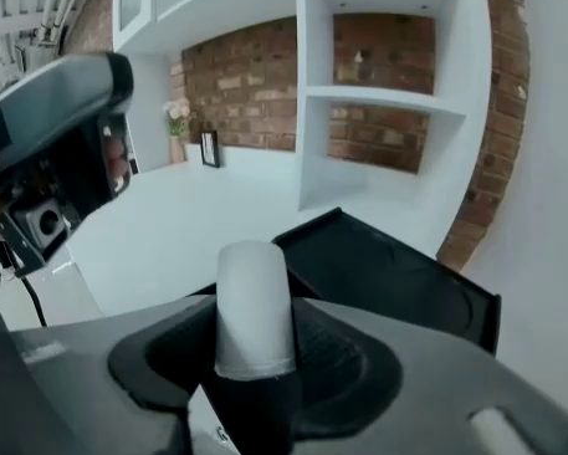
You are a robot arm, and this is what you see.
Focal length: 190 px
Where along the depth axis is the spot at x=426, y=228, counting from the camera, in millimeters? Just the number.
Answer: 378
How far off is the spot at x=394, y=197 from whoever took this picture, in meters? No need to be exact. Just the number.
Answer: 0.50
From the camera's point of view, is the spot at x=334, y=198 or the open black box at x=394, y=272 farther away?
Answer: spot at x=334, y=198
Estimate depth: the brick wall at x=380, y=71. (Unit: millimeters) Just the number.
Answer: 409
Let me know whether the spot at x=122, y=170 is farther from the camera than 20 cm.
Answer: no
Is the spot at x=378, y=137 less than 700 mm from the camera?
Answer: yes
